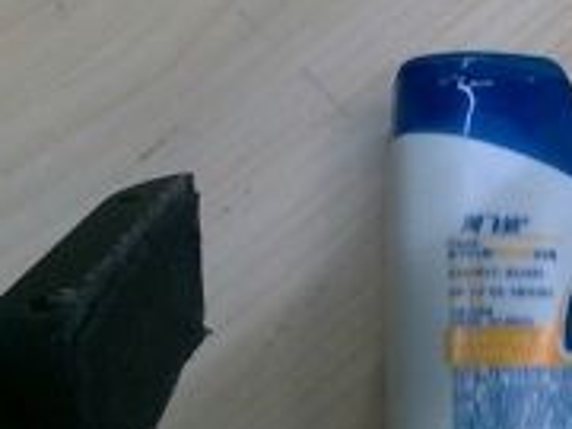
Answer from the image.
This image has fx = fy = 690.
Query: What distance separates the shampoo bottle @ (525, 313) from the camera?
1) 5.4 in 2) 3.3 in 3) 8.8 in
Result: 1
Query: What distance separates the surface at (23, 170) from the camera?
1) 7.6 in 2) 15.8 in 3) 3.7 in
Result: 1
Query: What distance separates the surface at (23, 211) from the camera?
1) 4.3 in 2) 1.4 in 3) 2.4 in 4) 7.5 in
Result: 4
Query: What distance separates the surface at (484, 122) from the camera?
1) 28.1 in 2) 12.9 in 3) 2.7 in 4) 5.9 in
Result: 4
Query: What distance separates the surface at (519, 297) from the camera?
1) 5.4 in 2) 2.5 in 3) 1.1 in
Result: 1
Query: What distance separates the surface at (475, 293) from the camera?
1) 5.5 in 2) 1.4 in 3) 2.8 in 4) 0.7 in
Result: 1
